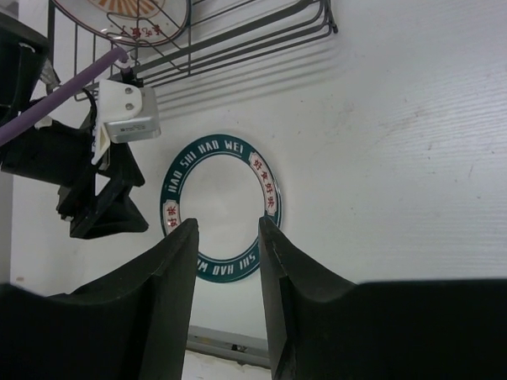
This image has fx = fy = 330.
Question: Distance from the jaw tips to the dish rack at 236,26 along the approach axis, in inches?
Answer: Only counting the approach direction, the dish rack at 236,26 is forward of the fingertip plane by 14.0 in.

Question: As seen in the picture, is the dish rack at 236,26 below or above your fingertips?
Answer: The dish rack at 236,26 appears above the fingertips in the picture.

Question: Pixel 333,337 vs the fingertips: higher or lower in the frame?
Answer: Pixel 333,337 is lower in the frame.

